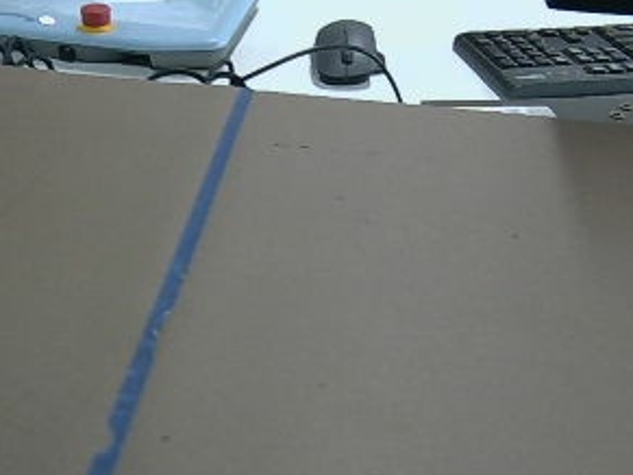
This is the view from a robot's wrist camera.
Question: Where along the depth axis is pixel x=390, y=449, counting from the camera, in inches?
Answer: Around 16.1 in.

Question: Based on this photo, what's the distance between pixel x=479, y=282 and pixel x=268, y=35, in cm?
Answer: Around 58.1 cm.

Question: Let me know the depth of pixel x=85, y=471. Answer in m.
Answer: Around 0.385 m.

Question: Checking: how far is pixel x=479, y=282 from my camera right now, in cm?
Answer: Around 51.4 cm.

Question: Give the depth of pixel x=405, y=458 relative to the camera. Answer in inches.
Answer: Around 15.9 in.

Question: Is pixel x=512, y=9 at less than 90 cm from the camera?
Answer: No.

